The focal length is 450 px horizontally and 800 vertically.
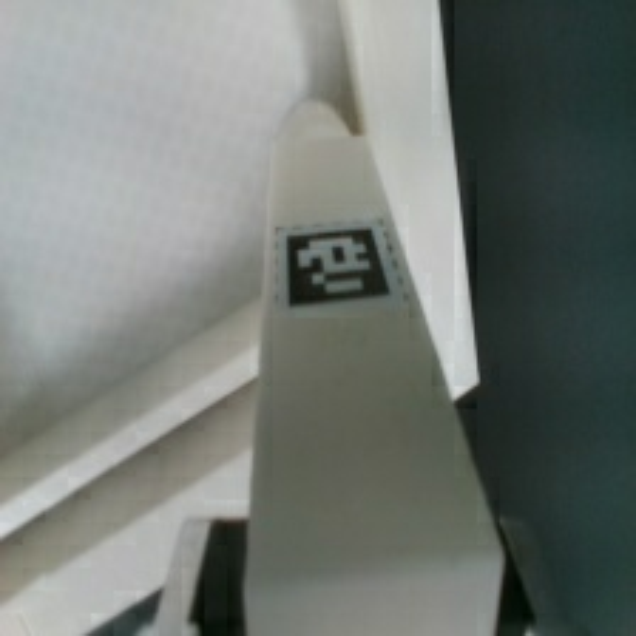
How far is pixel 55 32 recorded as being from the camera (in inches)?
6.10

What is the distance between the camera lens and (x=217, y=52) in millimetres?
163

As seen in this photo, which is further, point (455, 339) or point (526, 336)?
point (526, 336)

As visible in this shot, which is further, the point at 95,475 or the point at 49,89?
the point at 95,475

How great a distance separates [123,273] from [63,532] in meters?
0.06

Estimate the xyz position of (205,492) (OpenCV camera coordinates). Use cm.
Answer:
(-4.5, 3.9, 17.2)

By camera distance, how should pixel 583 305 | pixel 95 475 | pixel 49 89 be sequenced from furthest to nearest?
pixel 583 305, pixel 95 475, pixel 49 89

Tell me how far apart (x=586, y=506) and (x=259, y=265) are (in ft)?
0.60

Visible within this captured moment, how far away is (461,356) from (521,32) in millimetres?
75

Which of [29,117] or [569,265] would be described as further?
[569,265]

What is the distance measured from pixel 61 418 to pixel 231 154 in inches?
3.79

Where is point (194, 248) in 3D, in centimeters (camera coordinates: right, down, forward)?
(-5.1, -1.4, 17.8)

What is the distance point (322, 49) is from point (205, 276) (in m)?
0.07

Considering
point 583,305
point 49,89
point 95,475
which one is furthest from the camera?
point 583,305

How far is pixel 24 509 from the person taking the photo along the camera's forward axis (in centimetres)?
18.1

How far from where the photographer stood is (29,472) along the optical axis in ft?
0.60

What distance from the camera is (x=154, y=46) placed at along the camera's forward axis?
0.16 m

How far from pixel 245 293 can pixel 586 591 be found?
209 millimetres

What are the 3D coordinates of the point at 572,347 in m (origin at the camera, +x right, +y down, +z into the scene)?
(0.117, 0.009, 0.211)

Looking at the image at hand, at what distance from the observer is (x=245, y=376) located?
181 mm

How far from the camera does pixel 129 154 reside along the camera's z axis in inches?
6.59

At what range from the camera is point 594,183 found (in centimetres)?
19.3

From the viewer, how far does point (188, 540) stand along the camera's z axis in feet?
0.29
